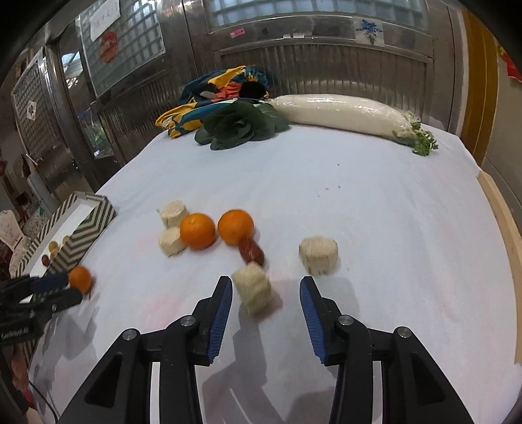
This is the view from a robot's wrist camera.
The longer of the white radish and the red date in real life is the white radish.
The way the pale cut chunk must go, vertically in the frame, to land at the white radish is up.
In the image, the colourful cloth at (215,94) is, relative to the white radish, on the left.
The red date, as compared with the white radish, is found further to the left in the image.
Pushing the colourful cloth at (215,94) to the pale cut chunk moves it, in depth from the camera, closer
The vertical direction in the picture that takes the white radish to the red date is down.
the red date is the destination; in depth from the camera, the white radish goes closer
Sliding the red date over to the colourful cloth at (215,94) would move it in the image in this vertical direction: up.
